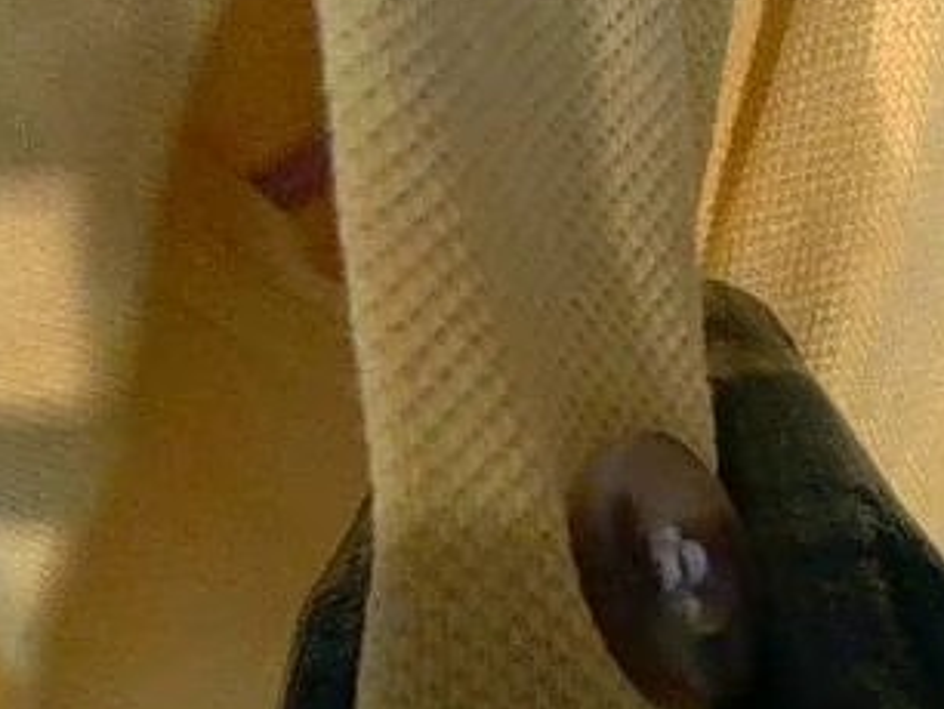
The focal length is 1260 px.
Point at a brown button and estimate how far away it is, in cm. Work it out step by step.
Location: (658, 544)
Edge pixels: (636, 436), (690, 708)
Size in the image = √((690 - 636)² + (708 - 436)²) = 277 px
Real size ≈ 1.3 cm
Distance from the camera = focal length · real size / size in the image = 1260 · 1.3 / 277 = 5.9 cm
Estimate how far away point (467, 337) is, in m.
0.060
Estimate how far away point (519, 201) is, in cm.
6.2
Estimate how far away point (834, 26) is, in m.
0.098
